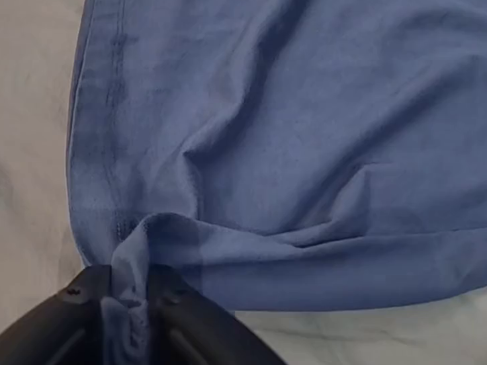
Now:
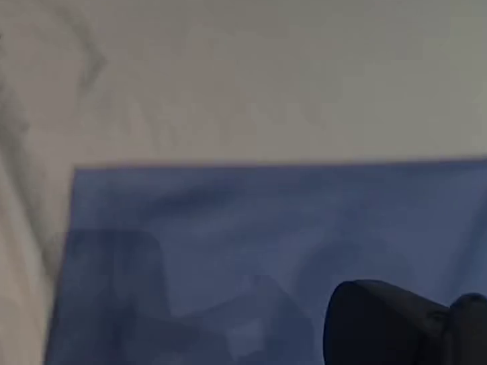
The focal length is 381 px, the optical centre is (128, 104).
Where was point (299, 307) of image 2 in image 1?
out of view
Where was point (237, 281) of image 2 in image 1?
out of view
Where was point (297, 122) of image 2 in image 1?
out of view
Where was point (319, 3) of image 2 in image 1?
out of view
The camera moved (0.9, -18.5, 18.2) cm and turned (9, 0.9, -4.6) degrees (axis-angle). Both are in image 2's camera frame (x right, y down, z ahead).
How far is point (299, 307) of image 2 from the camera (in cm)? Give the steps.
In image 1: out of view, so can't triangulate
Depth ≈ 13.4 cm
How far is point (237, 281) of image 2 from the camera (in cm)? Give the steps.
In image 1: out of view, so can't triangulate
Depth ≈ 14.6 cm
